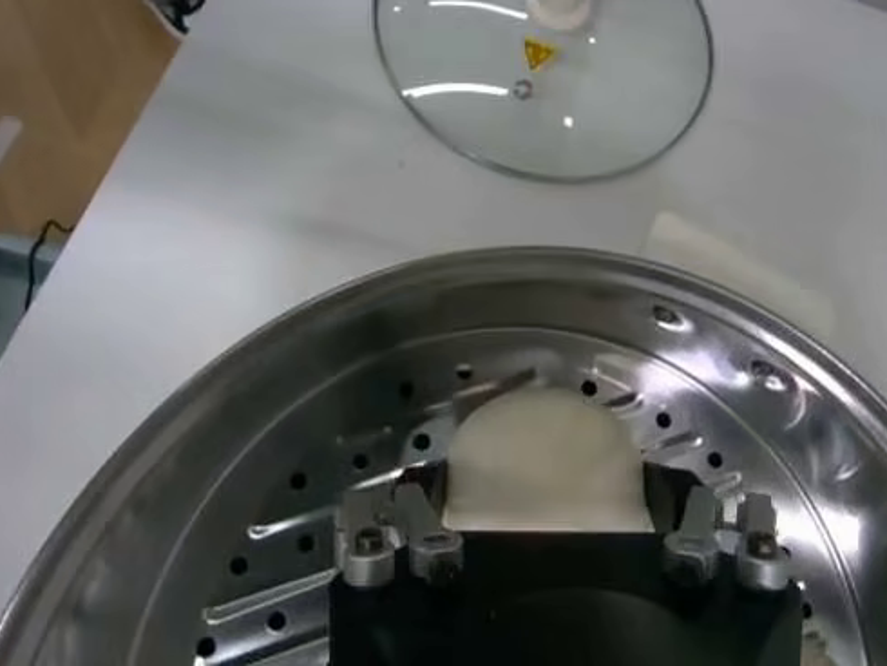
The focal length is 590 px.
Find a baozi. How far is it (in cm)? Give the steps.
Position in the image: (543, 456)
Endpoints: (448, 457), (641, 457)
Apparent size = 641 − 448 = 193 px
Actual size ≈ 7.7 cm
Distance from the camera = focal length × actual size ÷ apparent size = 590 × 7.7 ÷ 193 = 23.5 cm
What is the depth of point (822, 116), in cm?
50.7
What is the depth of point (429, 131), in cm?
45.1
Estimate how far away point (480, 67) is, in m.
0.466
